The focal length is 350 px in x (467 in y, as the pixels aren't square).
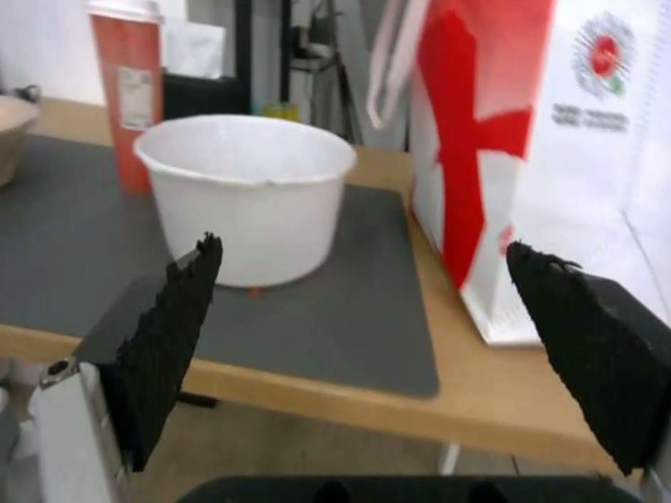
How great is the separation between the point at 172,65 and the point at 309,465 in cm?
95.2

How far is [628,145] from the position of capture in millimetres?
270

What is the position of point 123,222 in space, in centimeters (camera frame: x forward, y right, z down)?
(42.4, -26.3, -2.7)

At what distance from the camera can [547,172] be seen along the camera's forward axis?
27.5 centimetres

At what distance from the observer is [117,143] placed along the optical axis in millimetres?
472

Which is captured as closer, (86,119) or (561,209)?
(561,209)

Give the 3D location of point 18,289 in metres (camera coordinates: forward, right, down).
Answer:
(0.311, -0.289, 0.026)

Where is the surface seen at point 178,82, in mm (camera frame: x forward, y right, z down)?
(708, -325, -263)

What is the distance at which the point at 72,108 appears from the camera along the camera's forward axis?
82.9 centimetres

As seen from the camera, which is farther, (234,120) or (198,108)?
(198,108)

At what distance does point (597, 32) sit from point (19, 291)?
505 millimetres

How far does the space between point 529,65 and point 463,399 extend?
203mm

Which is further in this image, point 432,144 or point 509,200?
point 432,144

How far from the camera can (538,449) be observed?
10.53 inches

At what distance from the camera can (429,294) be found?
15.11 inches

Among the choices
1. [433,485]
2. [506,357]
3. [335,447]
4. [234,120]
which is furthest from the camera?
[335,447]

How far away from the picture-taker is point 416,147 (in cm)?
40.4

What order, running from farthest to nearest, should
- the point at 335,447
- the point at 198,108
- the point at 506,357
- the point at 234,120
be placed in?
the point at 335,447
the point at 198,108
the point at 234,120
the point at 506,357

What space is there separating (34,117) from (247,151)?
11.36 inches

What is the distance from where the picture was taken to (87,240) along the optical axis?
0.387m

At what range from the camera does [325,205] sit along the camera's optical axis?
345 mm

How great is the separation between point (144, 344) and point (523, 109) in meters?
0.288

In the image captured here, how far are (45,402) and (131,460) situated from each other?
0.81 inches
